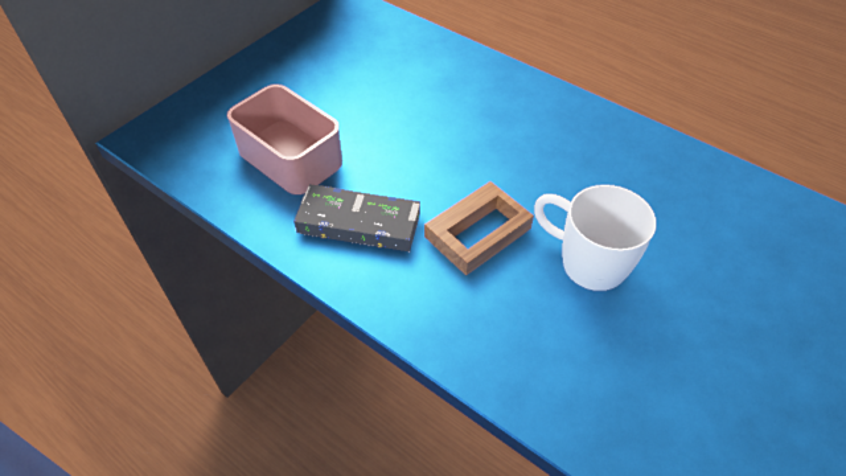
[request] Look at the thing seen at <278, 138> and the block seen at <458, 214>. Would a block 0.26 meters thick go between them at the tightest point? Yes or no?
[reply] no
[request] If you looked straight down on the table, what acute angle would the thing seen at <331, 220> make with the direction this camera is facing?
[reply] 79°
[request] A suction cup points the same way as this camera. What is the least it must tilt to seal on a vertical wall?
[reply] 52°
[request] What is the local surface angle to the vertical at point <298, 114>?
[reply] 0°
